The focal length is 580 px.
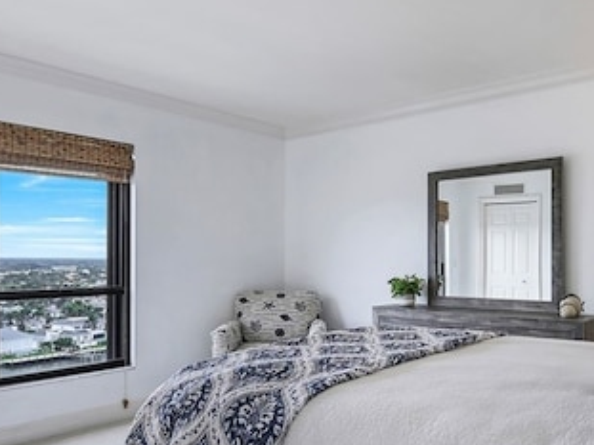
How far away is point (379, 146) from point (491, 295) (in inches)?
63.3

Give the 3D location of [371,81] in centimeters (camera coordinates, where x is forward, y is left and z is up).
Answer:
(410, -54, 98)

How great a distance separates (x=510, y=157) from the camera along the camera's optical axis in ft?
13.4

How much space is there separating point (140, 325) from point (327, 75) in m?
2.32

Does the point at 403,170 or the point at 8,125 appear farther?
the point at 403,170

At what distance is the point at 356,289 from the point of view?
16.5 feet

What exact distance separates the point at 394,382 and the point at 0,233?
324 cm

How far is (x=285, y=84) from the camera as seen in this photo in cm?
426

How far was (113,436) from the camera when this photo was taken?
3978mm

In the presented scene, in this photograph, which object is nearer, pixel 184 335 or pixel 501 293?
pixel 501 293

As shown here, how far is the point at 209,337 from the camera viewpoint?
16.3 feet

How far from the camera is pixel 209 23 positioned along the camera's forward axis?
324 cm

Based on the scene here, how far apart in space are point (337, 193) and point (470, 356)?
3.13 m

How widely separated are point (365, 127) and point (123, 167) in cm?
198

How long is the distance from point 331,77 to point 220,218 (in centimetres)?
167

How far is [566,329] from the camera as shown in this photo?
340 cm

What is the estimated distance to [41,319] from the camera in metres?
4.19

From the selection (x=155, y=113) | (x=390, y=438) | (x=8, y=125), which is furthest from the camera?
(x=155, y=113)

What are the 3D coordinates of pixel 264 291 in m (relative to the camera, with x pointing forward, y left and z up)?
(5.15, 0.27, -0.61)

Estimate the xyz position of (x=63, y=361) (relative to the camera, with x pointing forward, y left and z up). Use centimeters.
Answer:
(427, 162, -100)

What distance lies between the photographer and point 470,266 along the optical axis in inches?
167

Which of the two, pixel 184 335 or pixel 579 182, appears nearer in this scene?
pixel 579 182

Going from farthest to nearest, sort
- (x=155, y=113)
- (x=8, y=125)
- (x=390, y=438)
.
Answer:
1. (x=155, y=113)
2. (x=8, y=125)
3. (x=390, y=438)
